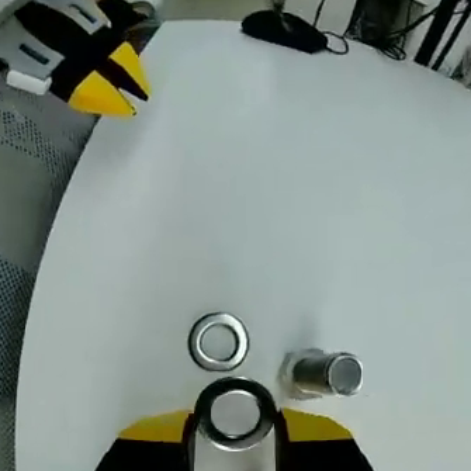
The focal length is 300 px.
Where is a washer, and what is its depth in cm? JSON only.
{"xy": [225, 321], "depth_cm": 18.0}
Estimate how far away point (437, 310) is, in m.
0.18
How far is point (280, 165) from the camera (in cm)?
21.5
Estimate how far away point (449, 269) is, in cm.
19.2
